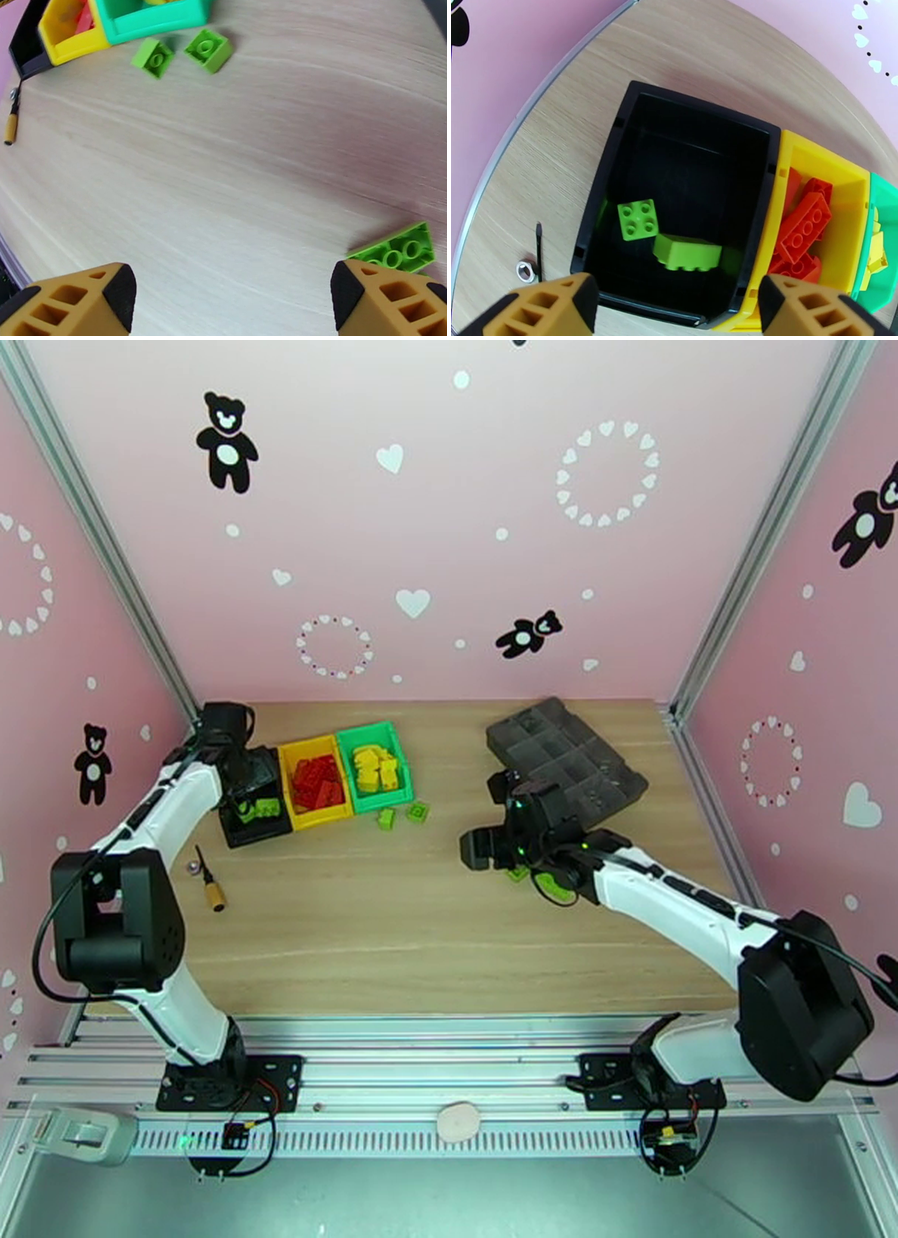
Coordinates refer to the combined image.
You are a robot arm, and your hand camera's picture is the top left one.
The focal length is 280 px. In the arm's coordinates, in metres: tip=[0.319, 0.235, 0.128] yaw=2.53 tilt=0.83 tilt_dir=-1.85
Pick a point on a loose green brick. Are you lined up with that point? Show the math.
Loose green brick: at (395, 249)
Going straight down, the gripper lands at: (285, 248)
Offset right in the picture ~ 0.083 m
Offset up in the picture ~ -0.007 m
Picture right, in the arm's axes = (cos(yaw), sin(yaw)) = (cos(2.53), sin(2.53)) = (-0.819, 0.574)
Picture up, in the arm's axes = (-sin(yaw), cos(yaw)) = (-0.574, -0.819)
Move = offset right * picture right + offset up * picture up = 0.083 * (-0.819, 0.574) + (-0.007) * (-0.574, -0.819) = (-0.064, 0.053) m
Target = tip + move = (0.319, 0.235) + (-0.064, 0.053) = (0.255, 0.288) m
Length of the move = sqrt((-0.064)**2 + 0.053**2) = 0.083 m
Lined up (within 0.02 m)? 0.083 >= 0.02, so no
